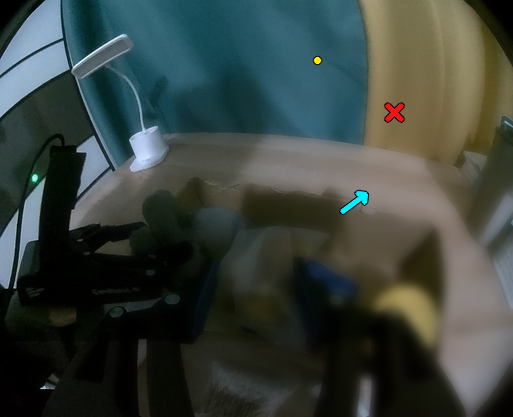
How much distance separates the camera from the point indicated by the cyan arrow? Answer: Roughly 25.5 centimeters from the viewpoint.
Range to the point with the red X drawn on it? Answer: About 26.6 centimeters.
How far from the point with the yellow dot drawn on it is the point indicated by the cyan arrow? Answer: Around 25.0 centimeters.
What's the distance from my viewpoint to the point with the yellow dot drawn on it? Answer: That's 26.6 centimeters.
